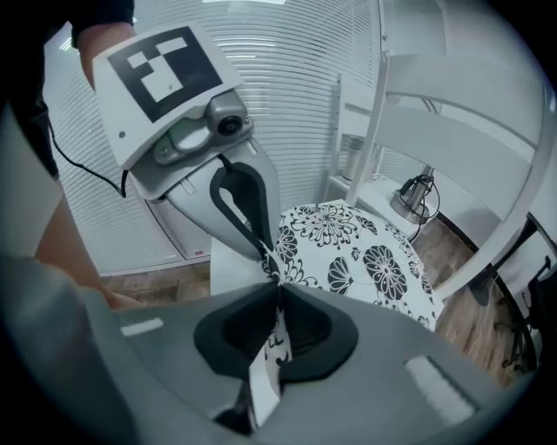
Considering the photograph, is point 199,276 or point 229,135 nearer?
point 229,135

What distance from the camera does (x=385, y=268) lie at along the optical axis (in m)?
0.185

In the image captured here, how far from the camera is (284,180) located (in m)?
0.606

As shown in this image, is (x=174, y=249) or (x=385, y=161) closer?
(x=174, y=249)

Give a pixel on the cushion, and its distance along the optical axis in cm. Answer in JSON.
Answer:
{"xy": [366, 260], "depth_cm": 20.1}

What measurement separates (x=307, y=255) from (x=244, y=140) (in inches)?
7.65

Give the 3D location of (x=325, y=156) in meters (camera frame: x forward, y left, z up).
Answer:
(0.585, -0.215, 0.297)

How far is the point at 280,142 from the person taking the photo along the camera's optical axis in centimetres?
49.3

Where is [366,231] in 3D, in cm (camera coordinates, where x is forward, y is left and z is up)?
(25.7, -18.7, -3.2)

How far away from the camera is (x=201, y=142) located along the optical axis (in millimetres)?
99

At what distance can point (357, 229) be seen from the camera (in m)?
0.264

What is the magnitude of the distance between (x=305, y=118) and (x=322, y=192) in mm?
396

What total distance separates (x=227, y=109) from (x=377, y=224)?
349mm

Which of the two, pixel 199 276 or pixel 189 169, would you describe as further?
pixel 199 276

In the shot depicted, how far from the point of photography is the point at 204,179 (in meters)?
0.107

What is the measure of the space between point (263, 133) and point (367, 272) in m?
0.535

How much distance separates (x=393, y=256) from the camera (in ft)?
0.662

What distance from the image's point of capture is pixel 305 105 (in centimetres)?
41.7
